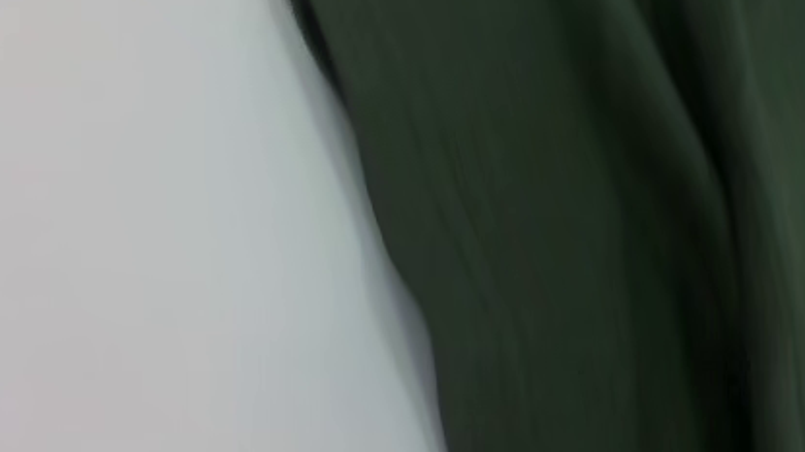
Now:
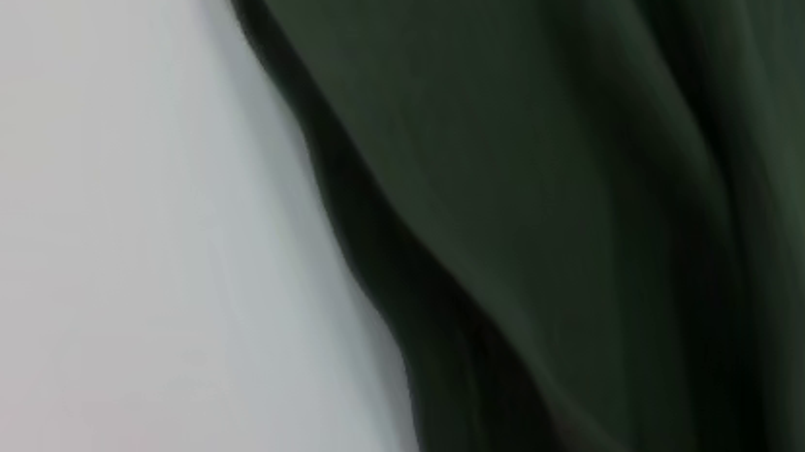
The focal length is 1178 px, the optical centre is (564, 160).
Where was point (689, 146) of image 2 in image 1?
[693, 164]
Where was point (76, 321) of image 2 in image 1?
[156, 291]
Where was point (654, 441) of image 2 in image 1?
[653, 427]
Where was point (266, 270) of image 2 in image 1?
[318, 256]
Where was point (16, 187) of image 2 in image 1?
[107, 171]
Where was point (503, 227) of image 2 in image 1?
[525, 229]
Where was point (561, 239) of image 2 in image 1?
[576, 242]
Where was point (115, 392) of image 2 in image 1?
[188, 356]
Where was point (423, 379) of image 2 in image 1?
[452, 360]
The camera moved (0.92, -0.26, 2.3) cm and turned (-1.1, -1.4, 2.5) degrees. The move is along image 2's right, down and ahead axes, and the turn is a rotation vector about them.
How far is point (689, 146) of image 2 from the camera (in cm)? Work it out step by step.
In image 1: (693, 164)
Lens distortion: small
Without the rotation = (693, 164) rotated by (1.1, 1.4, -2.5) degrees = (722, 135)
Shift in x = 722 - 689 = 33 px
Pixels from centre = 722 - 564 = 158 px
Depth = (focal length × move right - pixels from centre × move ahead) / shift = (1178 × 0.92 - 158 × 2.3) / 33 = (1083.76 - 363.4) / 33 = 720.36 / 33 = 21.8 cm
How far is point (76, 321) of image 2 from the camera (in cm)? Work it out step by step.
In image 1: (156, 291)
Lens distortion: small
Without the rotation = (156, 291) rotated by (1.1, 1.4, -2.5) degrees = (194, 284)
Shift in x = 194 - 76 = 118 px
Pixels from centre = 194 - 564 = -370 px
Depth = (focal length × move right - pixels from centre × move ahead) / shift = (1178 × 0.92 - (-370) × 2.3) / 118 = (1083.76 - (-851)) / 118 = 1934.76 / 118 = 16.4 cm
